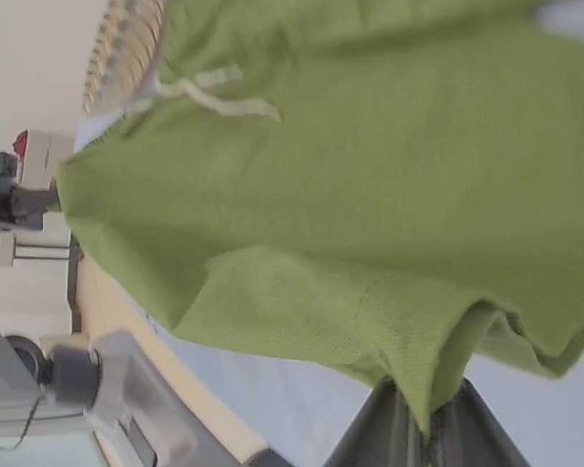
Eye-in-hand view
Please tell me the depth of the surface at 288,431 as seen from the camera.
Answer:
It's 25.8 centimeters away.
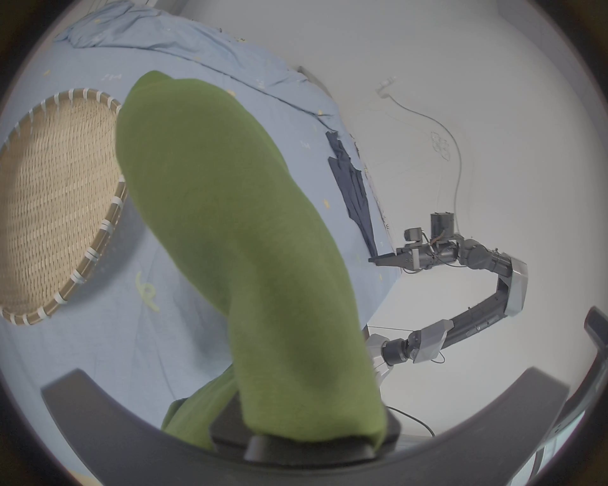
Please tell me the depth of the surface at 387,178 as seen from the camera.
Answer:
It's 102.0 centimeters away.
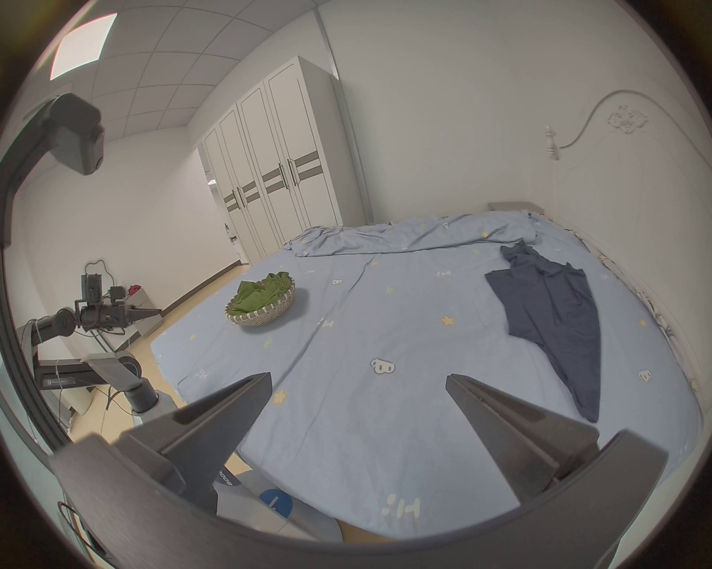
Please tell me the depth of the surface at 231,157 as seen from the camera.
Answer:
It's 157.9 centimeters away.
